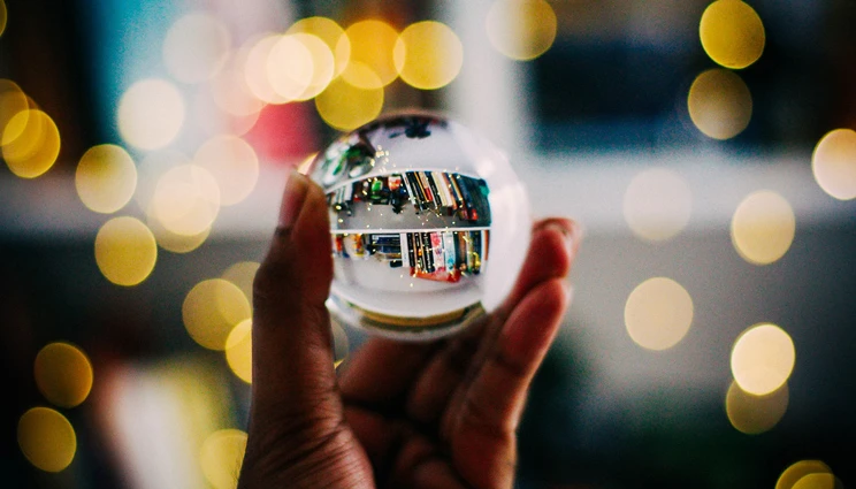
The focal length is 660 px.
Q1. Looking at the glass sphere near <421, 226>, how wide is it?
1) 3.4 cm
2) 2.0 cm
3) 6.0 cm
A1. 3) 6.0 cm

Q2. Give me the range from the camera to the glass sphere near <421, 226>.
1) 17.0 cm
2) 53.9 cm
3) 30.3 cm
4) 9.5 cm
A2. 1) 17.0 cm

